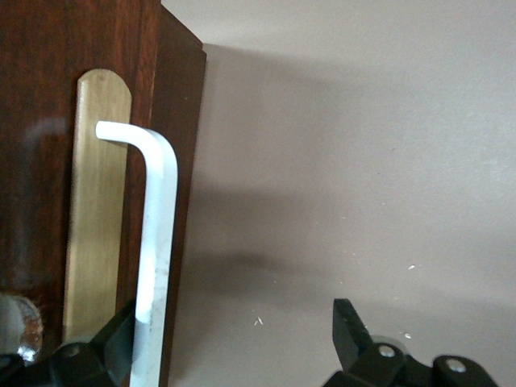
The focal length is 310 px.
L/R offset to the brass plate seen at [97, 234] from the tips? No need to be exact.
7 cm left
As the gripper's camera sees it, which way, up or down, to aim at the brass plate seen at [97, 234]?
Up
